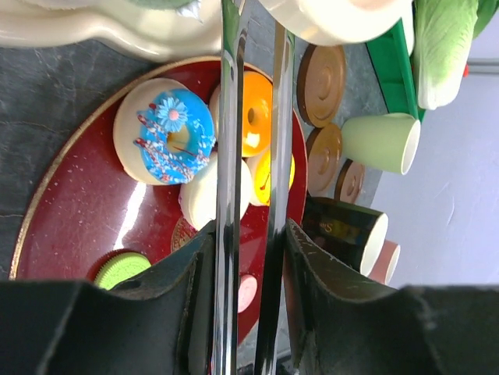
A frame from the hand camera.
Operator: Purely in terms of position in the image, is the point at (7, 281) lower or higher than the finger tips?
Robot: Lower
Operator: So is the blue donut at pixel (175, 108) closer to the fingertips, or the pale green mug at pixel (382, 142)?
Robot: The blue donut
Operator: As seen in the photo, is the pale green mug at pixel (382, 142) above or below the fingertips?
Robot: Above
